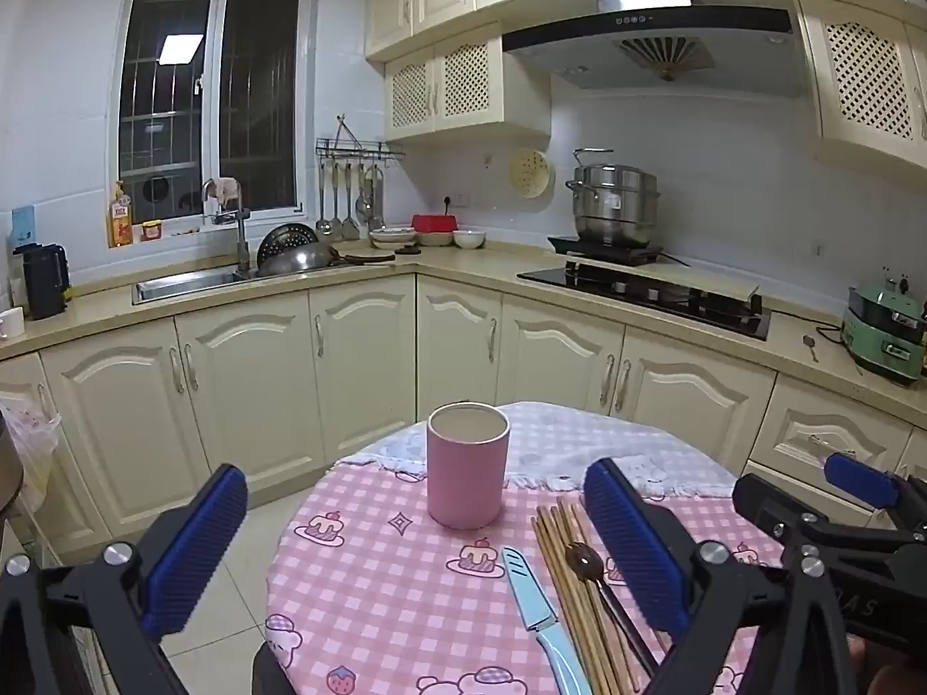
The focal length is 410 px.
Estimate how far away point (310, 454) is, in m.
1.434
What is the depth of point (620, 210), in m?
1.055
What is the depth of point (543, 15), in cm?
106.0
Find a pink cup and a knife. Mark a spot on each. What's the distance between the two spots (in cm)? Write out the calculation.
Pink cup: pixel (475, 461), depth: about 36.6 cm
Knife: pixel (538, 615), depth: about 28.3 cm
Difference in the image plane: about 13.0 cm
Depth difference = 36.6 - 28.3 = 8.3 cm
Total distance = sqrt(difference in the image plane^2 + depth difference^2) = sqrt(13.0^2 + 8.3^2) = 15.4 cm
